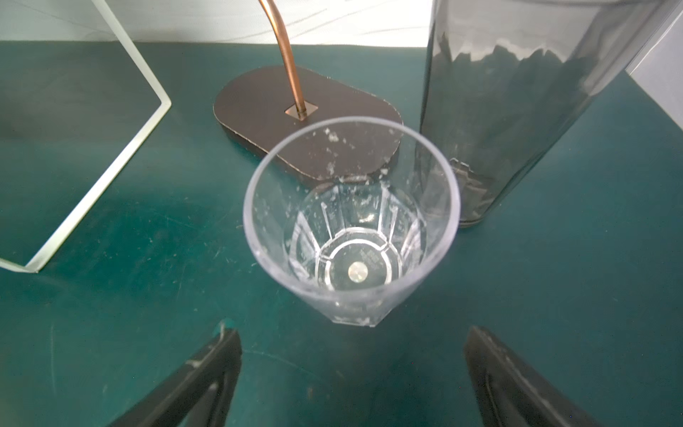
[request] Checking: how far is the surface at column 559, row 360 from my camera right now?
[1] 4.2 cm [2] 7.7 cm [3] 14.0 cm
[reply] [3] 14.0 cm
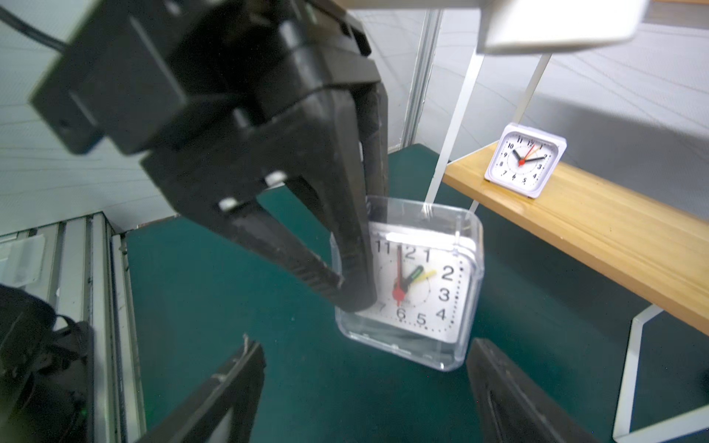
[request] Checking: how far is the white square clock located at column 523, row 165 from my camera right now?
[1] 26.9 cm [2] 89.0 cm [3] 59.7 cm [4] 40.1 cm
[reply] [1] 26.9 cm
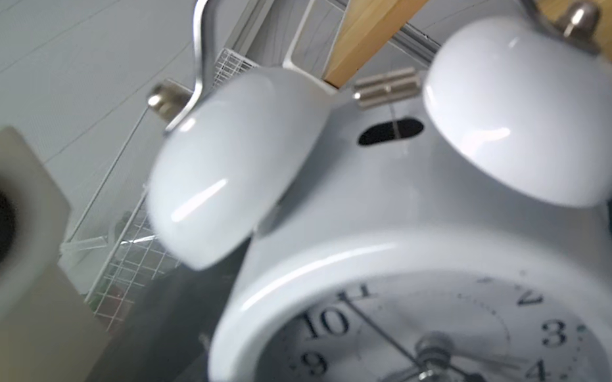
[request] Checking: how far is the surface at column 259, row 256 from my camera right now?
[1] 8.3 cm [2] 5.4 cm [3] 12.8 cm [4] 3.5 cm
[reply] [1] 8.3 cm
